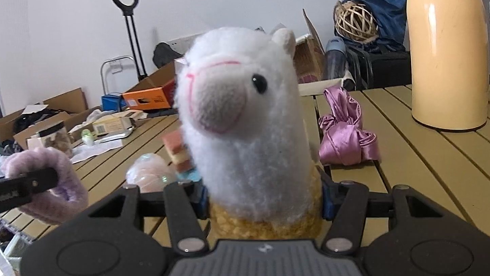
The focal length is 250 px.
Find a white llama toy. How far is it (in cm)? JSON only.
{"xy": [245, 124], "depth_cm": 7.6}
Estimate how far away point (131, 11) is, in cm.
96.3
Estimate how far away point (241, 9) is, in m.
1.135
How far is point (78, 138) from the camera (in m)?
0.739
